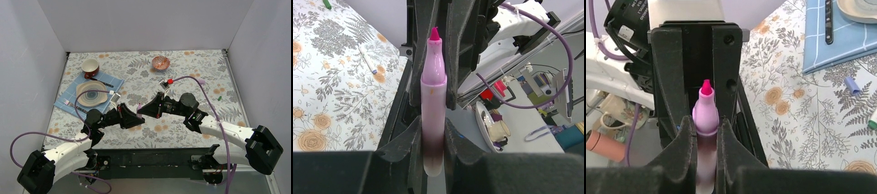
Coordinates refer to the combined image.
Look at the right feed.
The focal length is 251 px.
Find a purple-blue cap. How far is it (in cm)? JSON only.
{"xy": [852, 85], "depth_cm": 37.4}
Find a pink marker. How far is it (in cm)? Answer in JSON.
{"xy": [705, 111], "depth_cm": 13.7}
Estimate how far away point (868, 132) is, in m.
0.327
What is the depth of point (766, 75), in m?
0.535
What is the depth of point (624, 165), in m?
0.800
